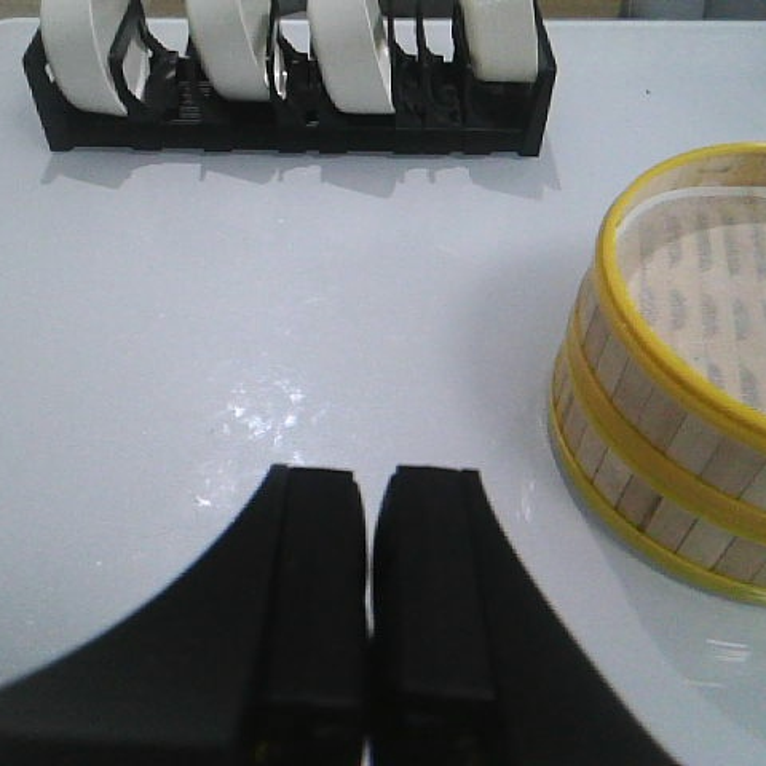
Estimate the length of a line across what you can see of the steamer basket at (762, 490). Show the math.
True size ≈ 22.4 cm
Edges: (715, 147), (715, 589)
Size in the image = 589 - 147 = 442 px
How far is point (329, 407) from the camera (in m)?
0.478
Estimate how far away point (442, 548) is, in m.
0.095
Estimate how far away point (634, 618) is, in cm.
39.6
